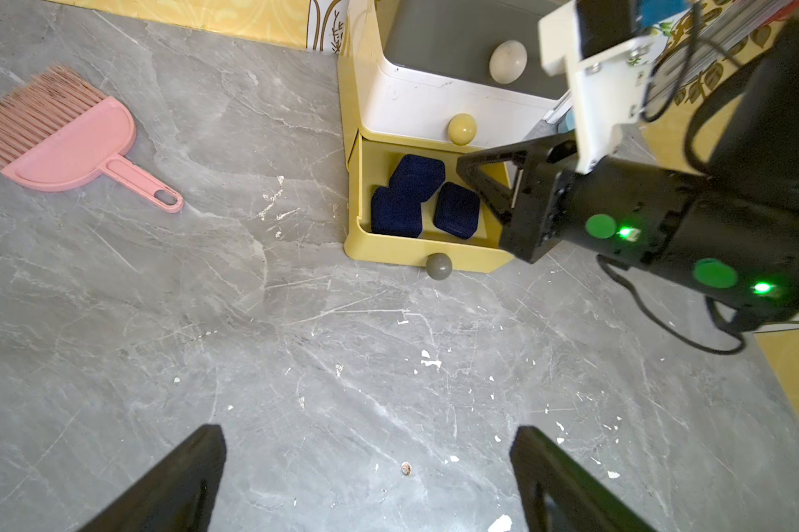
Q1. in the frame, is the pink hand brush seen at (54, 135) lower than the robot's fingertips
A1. No

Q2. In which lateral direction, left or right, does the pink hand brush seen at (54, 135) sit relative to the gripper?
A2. Left

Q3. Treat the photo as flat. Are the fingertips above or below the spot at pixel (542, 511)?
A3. Above

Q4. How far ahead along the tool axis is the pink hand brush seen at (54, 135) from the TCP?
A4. Approx. 267 mm

